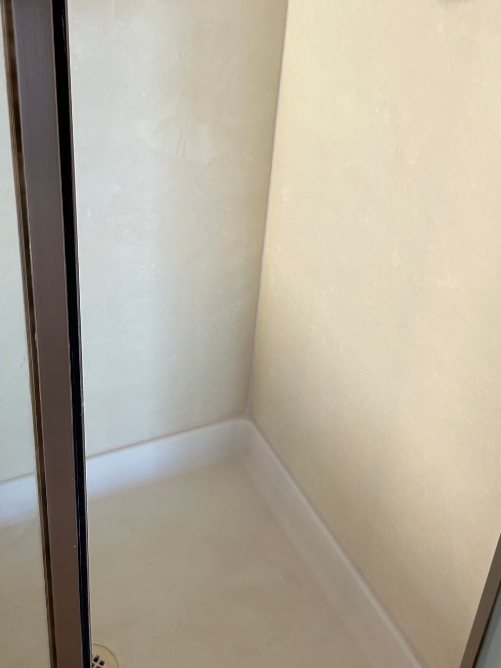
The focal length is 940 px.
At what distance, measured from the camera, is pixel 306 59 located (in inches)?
61.0

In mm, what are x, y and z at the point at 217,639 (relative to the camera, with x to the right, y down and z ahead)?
(-59, 539, 1678)

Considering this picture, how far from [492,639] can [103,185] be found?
3.08ft

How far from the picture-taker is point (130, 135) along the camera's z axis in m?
1.57

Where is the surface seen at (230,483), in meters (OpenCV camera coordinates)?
(-0.04, 0.31, 1.99)

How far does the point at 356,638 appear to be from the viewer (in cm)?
169

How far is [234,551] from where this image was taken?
6.05 ft

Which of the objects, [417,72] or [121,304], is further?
[121,304]

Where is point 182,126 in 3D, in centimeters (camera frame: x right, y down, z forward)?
(-12, -36, 161)

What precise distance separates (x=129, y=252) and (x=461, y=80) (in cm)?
72

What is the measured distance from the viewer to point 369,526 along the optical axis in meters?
1.65

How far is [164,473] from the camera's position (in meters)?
1.99

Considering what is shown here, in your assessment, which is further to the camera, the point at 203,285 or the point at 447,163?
the point at 203,285

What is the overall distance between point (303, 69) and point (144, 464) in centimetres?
87

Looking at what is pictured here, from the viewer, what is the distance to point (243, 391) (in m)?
2.01

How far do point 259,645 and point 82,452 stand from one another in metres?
0.97

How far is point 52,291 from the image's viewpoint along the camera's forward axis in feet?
2.30

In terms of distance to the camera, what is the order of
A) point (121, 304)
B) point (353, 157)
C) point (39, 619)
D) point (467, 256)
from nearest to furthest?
1. point (39, 619)
2. point (467, 256)
3. point (353, 157)
4. point (121, 304)

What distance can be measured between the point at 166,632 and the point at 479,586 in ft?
1.96

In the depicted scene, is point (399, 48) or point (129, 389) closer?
point (399, 48)

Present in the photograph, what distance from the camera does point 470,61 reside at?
116cm

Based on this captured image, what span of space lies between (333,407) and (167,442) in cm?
44

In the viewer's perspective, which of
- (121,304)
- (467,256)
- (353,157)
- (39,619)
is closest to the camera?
(39,619)
